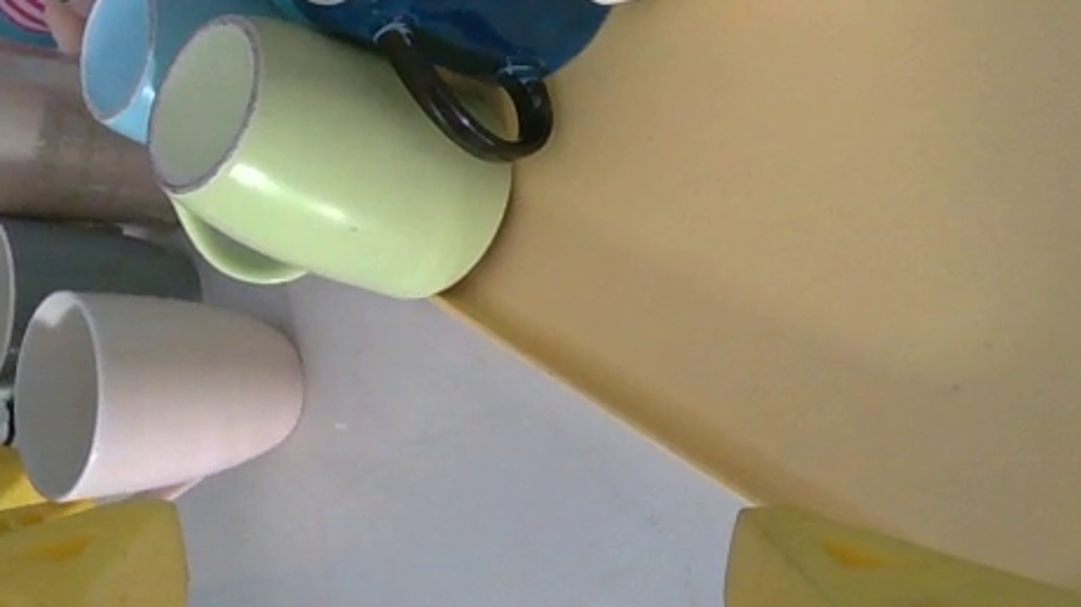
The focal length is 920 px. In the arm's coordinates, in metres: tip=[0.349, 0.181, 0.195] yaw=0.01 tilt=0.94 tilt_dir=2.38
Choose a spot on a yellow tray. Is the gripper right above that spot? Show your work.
Yellow tray: pixel (852, 228)
Spot straight below the gripper: (975, 430)
Offset right in the image ≈ -0.026 m
Offset up in the image ≈ 0.050 m
Image right, in the arm's axes = (cos(yaw), sin(yaw)) = (cos(0.01), sin(0.01)) = (1.000, 0.010)
Image up, in the arm's axes = (-sin(yaw), cos(yaw)) = (-0.010, 1.000)
Move = offset right × image right + offset up × image up = -0.026 × (1.000, 0.010) + 0.050 × (-0.010, 1.000) = (-0.026, 0.050) m
New position = tip + move = (0.349, 0.181) + (-0.026, 0.050) = (0.323, 0.231) m
Distance to move = √((-0.026)² + 0.050²) = 0.056 m
Lined up (within 0.02 m)? 0.056 ≥ 0.02, so no
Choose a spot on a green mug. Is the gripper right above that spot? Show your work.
Green mug: pixel (298, 162)
Spot straight below the gripper: (975, 430)
Offset right in the image ≈ -0.149 m
Offset up in the image ≈ 0.071 m
Image right, in the arm's axes = (cos(yaw), sin(yaw)) = (cos(0.01), sin(0.01)) = (1.000, 0.010)
Image up, in the arm's axes = (-sin(yaw), cos(yaw)) = (-0.010, 1.000)
Move = offset right × image right + offset up × image up = -0.149 × (1.000, 0.010) + 0.071 × (-0.010, 1.000) = (-0.150, 0.070) m
New position = tip + move = (0.349, 0.181) + (-0.150, 0.070) = (0.199, 0.251) m
Distance to move = √((-0.150)² + 0.070²) = 0.166 m
Lined up (within 0.02 m)? 0.166 ≥ 0.02, so no
